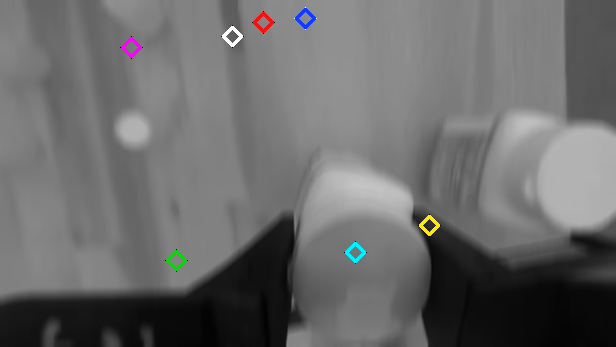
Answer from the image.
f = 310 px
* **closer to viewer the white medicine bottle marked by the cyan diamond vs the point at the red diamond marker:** the white medicine bottle marked by the cyan diamond
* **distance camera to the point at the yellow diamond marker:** 8.8 cm
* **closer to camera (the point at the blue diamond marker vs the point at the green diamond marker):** the point at the blue diamond marker
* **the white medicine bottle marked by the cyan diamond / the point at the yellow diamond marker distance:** 2.4 cm
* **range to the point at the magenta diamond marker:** 29.6 cm
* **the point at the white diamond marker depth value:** 30.7 cm
